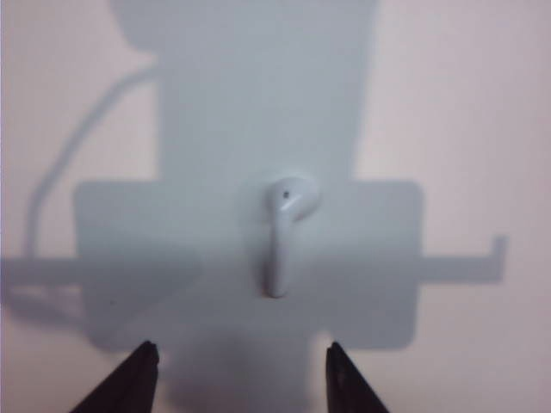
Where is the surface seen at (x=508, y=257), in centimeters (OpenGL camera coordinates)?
(8.5, -2.0, -14.7)

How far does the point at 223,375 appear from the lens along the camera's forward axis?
15.4cm

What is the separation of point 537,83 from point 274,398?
0.497 feet

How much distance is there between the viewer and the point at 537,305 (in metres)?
0.152

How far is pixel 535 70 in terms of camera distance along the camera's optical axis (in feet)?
0.441

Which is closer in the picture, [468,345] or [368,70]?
[368,70]

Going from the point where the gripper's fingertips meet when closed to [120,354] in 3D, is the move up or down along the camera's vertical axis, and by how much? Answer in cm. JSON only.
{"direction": "down", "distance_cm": 2.0}

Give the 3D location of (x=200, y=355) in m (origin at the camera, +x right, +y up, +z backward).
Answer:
(-0.031, -0.058, -0.152)

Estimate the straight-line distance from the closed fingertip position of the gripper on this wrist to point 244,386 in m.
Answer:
0.069

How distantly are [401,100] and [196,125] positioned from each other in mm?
71

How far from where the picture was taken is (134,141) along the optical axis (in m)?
0.135

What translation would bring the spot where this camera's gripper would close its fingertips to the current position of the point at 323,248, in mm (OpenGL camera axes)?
(25, 21, -49)

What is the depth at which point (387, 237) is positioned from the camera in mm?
145

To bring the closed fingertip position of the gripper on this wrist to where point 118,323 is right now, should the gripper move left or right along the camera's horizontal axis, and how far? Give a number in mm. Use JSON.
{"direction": "left", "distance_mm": 52}

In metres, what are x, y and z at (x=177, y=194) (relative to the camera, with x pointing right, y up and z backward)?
(-0.037, 0.004, -0.139)

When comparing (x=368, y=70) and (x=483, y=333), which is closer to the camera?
(x=368, y=70)

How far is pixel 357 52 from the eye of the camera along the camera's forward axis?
13.2 cm

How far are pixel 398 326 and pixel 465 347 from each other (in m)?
0.028

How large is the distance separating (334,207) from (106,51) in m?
0.093

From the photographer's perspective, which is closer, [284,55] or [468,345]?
[284,55]

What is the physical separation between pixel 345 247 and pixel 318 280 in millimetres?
16

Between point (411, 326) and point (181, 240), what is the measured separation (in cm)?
9.4

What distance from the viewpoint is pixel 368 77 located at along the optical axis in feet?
0.438

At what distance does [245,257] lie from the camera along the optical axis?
0.475 ft

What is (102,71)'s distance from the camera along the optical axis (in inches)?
5.15
